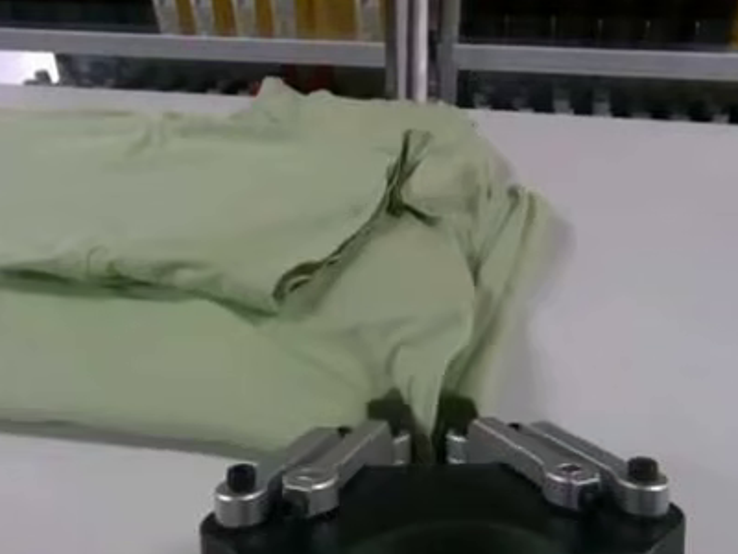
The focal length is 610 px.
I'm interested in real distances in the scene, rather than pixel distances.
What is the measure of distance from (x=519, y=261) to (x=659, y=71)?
76.6 centimetres

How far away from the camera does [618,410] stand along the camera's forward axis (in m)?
0.239

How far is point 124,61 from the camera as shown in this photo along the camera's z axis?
1.358m

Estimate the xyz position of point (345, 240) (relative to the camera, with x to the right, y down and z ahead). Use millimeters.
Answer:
(-12, -20, 335)

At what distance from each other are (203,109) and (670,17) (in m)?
0.745

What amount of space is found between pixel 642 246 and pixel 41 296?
1.064 feet

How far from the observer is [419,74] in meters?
0.913

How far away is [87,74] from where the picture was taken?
1351mm

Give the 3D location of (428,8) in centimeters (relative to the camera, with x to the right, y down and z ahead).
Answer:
(9.0, -39.6, 89.8)

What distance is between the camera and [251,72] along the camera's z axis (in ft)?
4.164

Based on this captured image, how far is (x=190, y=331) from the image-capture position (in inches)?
11.61

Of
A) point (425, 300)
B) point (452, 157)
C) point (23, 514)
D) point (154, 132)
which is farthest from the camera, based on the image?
point (154, 132)

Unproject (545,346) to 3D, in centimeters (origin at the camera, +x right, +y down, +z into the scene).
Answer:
(8.0, 3.1, 27.3)

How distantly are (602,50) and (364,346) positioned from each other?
83.8 centimetres

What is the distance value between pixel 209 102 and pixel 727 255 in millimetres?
433

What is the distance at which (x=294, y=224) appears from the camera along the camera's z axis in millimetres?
362

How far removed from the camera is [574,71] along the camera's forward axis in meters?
0.948

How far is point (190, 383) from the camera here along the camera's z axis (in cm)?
26.7

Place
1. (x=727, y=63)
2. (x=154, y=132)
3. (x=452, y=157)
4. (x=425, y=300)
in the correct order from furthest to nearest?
(x=727, y=63), (x=154, y=132), (x=452, y=157), (x=425, y=300)

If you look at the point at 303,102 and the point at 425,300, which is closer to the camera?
the point at 425,300

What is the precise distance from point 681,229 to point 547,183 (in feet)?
0.300

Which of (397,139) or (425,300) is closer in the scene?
(425,300)

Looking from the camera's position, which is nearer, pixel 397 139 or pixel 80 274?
pixel 80 274
